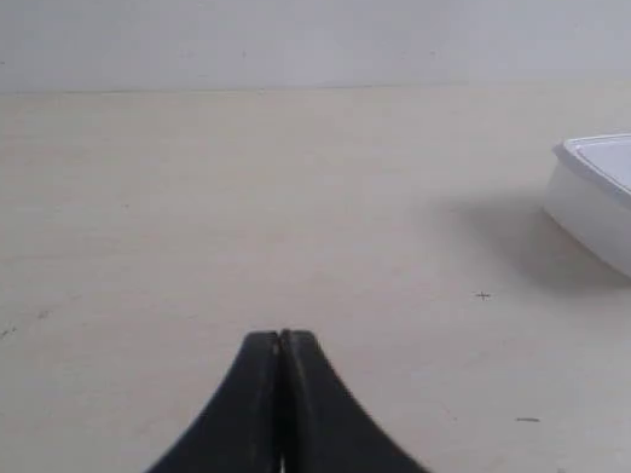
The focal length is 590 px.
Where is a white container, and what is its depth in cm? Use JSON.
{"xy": [614, 201], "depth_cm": 45.5}
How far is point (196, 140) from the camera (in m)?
0.576
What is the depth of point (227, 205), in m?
0.489
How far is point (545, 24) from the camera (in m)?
0.766
